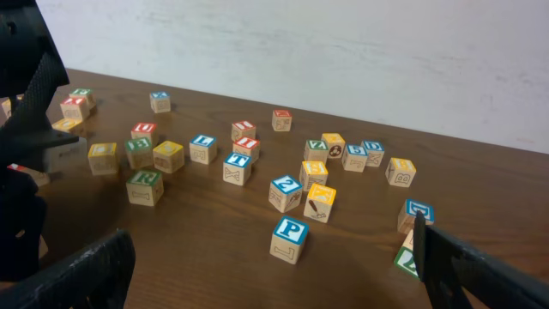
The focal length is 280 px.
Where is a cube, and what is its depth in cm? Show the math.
Location: (290, 232)
Edge pixels: (280, 258), (296, 220)
Apparent span = sqrt((296 - 280)**2 + (258 - 220)**2) = 41 px
True span ~ 4.1 cm
Distance = focal length * true span / apparent span = 280 * 4.1 / 41 = 28.0 cm
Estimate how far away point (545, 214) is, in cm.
38.7
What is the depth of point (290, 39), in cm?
55.1
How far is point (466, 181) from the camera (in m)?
0.44
